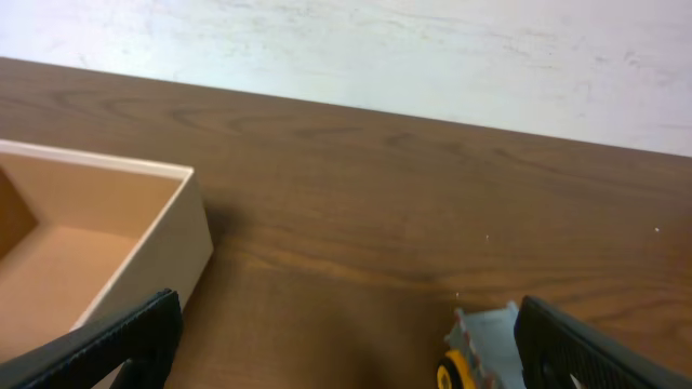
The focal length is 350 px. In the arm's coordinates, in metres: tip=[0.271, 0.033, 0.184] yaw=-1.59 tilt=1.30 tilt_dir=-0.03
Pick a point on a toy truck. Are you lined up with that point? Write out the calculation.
Toy truck: pixel (483, 351)
Where the gripper would land, going straight down: below the picture
Gap right in the picture ≈ 0.096 m
Gap up in the picture ≈ 0.058 m
Picture right, in the arm's axes = (cos(yaw), sin(yaw)) = (cos(-1.59), sin(-1.59)) = (-0.019, -1.000)
Picture up, in the arm's axes = (-sin(yaw), cos(yaw)) = (1.000, -0.019)
Move = gap right × picture right + gap up × picture up = 0.096 × (-0.019, -1.000) + 0.058 × (1.000, -0.019) = (0.056, -0.097) m
New position = tip + move = (0.271, 0.033) + (0.056, -0.097) = (0.327, -0.064) m
Length of the move = √(0.056² + (-0.097)²) = 0.112 m
Lined up (within 0.02 m)? 0.112 ≥ 0.02, so no
